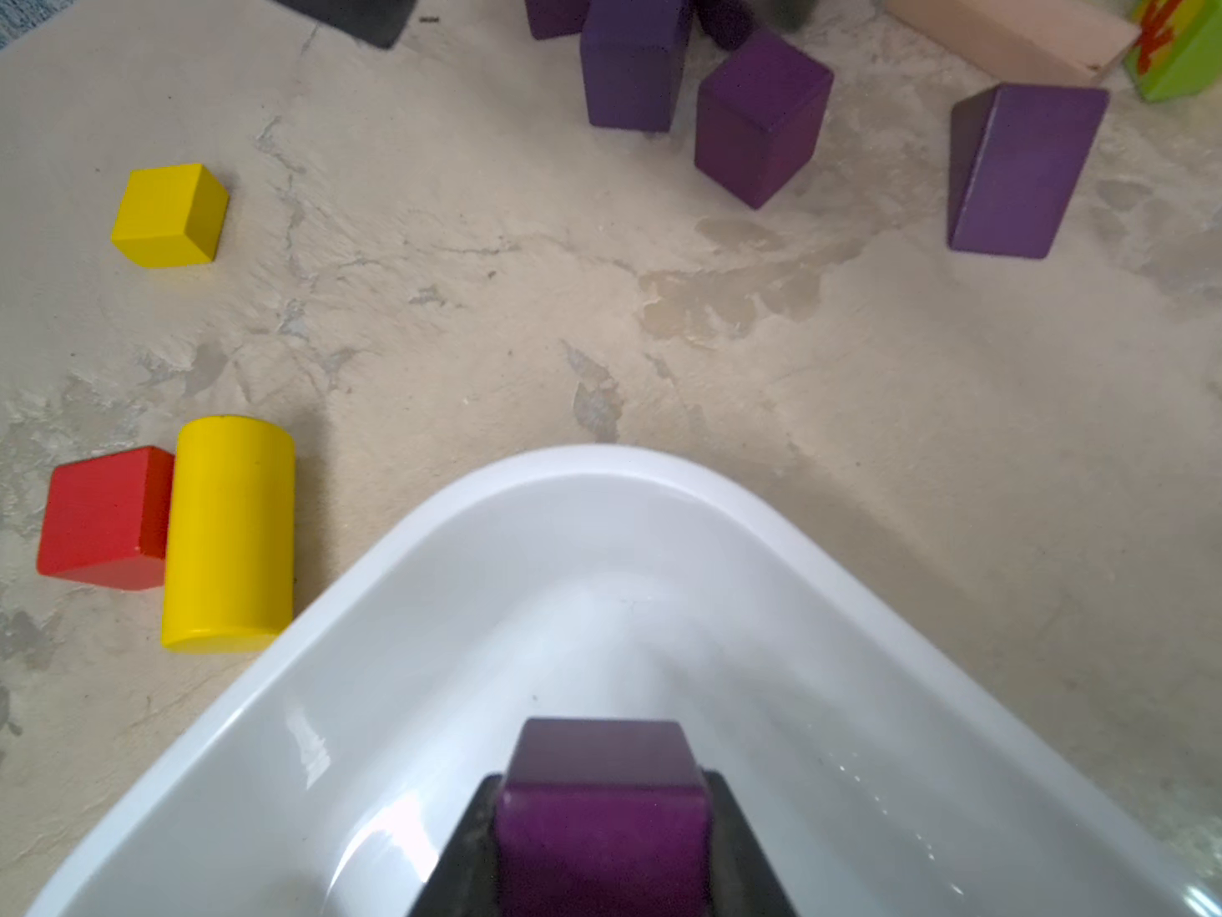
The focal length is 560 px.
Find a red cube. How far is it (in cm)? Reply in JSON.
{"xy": [107, 517], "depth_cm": 15.1}
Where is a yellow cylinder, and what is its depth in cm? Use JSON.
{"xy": [229, 529], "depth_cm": 14.9}
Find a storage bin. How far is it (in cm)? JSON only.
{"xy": [588, 460], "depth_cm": 10.1}
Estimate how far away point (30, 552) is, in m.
0.185
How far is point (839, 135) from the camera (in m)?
0.196
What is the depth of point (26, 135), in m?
0.244
